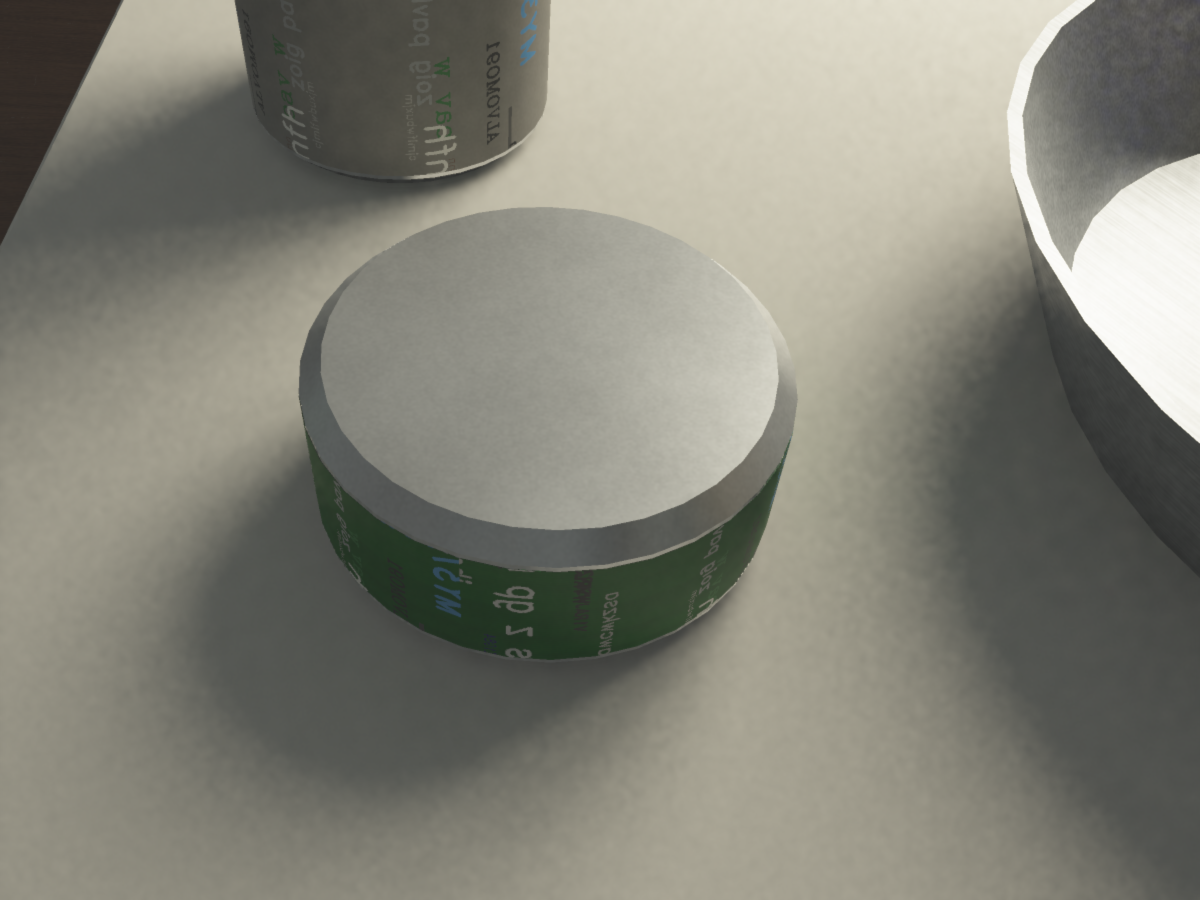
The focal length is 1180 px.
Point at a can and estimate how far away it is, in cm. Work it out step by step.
Pixel: (545, 431)
Edge pixels: (309, 453), (795, 413)
Size in the image = sqrt((795 - 309)^2 + (453 - 413)^2) = 488 px
True size: about 8.0 cm
Depth = focal length * true size / size in the image = 1180 * 8.0 / 488 = 19.3 cm
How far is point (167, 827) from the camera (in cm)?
17.7
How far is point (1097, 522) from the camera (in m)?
0.23
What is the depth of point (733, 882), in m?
0.18
